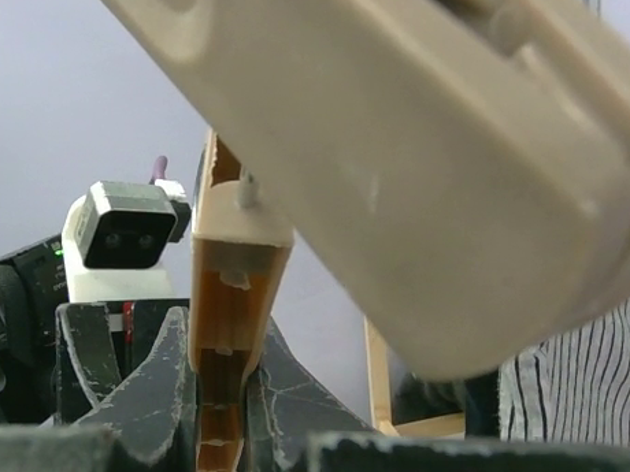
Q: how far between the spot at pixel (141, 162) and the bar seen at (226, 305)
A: approx. 66 cm
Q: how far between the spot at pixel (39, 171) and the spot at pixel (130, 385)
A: approx. 68 cm
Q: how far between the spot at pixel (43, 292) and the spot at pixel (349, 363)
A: approx. 59 cm
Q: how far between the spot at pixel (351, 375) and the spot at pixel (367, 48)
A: approx. 84 cm
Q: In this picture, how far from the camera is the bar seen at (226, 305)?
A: approx. 10 cm
